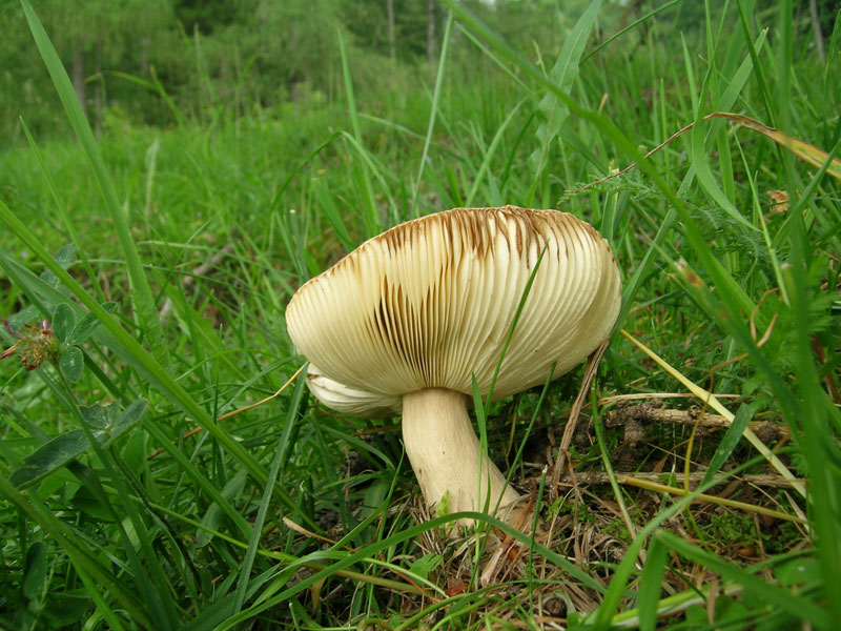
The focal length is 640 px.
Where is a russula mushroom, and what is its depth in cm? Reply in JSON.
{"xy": [453, 329], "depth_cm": 17.8}
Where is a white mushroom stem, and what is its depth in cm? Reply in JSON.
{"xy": [451, 454], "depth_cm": 19.5}
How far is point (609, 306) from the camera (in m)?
0.177
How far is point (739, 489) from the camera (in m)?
0.156
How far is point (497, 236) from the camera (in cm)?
16.0
